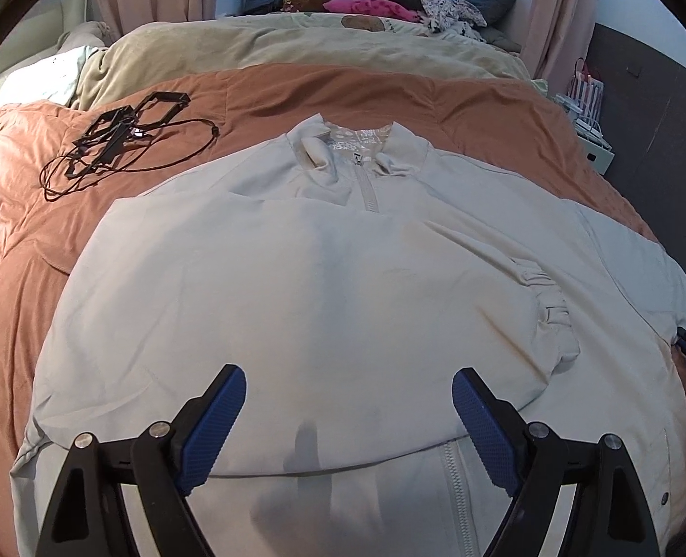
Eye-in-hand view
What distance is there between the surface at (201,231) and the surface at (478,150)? 0.453 meters.
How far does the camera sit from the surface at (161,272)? 0.221 meters.
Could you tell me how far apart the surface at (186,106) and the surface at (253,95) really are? 0.142 meters.
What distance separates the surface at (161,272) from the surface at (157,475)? 0.212 meters.
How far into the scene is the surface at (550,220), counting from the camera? 0.318 meters.
